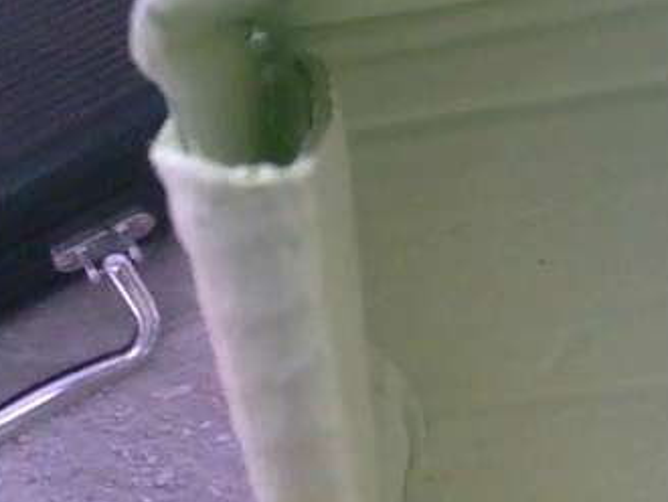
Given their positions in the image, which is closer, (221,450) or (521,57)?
(521,57)

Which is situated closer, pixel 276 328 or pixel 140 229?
pixel 276 328

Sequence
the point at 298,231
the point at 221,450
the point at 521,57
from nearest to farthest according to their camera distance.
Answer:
the point at 298,231, the point at 521,57, the point at 221,450

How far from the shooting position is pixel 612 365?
106 millimetres

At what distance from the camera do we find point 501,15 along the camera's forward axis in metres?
0.09

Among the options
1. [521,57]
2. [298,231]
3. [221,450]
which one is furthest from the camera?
[221,450]

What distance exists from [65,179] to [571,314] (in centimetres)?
18.5

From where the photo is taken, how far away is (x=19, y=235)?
251mm

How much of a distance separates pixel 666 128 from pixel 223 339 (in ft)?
0.22

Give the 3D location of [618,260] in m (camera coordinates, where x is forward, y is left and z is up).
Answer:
(0.099, -0.036, -0.001)

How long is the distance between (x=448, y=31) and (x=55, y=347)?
0.769 ft

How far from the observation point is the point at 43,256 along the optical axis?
262 mm

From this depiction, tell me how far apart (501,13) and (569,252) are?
0.100ft

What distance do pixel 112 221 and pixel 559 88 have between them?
201 mm

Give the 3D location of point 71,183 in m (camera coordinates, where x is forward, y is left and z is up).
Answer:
(0.247, 0.080, 0.020)

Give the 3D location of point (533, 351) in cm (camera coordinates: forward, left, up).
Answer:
(10.5, -2.7, -1.3)

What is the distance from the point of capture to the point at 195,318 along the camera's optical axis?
284mm

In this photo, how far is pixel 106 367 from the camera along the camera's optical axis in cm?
26.9

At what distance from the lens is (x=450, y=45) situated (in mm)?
86

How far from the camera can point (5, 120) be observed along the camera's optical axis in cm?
25.1

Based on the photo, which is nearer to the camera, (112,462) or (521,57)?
(521,57)

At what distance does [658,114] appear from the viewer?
0.09 meters

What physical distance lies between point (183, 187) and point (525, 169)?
2.40 inches
